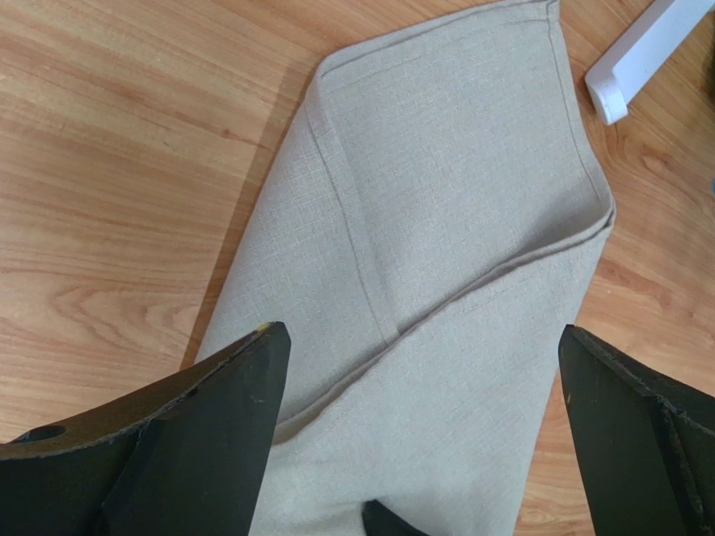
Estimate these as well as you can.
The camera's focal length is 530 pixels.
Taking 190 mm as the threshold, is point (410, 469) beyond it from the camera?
Yes

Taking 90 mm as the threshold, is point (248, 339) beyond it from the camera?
Yes

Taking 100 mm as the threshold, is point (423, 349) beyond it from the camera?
Yes

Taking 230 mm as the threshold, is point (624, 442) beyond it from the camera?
No

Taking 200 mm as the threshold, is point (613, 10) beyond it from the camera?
Yes

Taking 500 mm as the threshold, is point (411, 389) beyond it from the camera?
No

